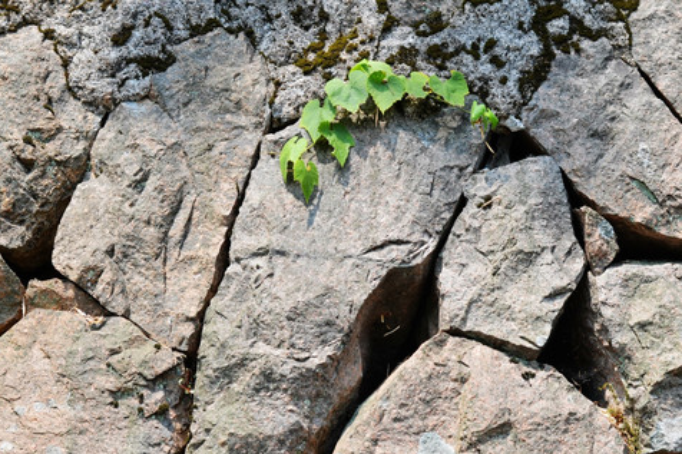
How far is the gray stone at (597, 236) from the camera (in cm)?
369.3
